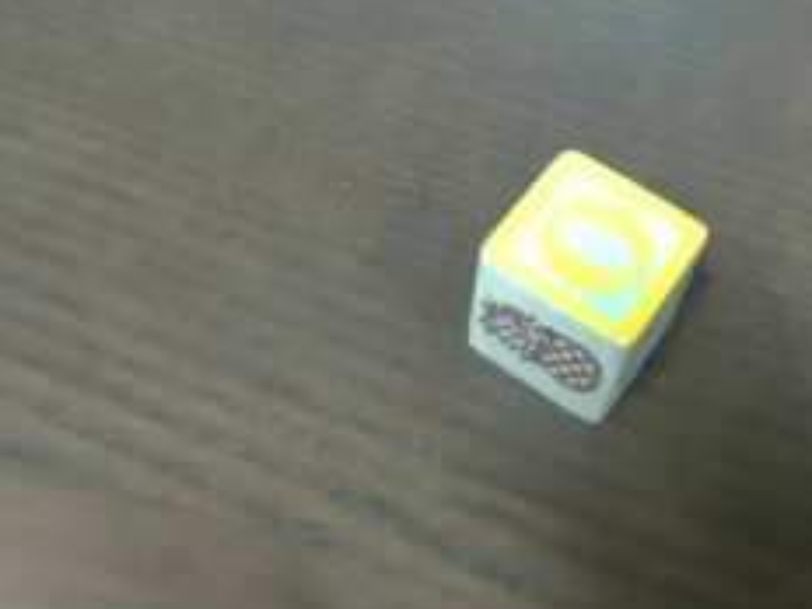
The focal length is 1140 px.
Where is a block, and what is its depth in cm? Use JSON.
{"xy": [593, 246], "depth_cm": 19.2}
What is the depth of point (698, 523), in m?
0.20
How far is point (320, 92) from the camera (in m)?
0.24
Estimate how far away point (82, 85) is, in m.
0.24
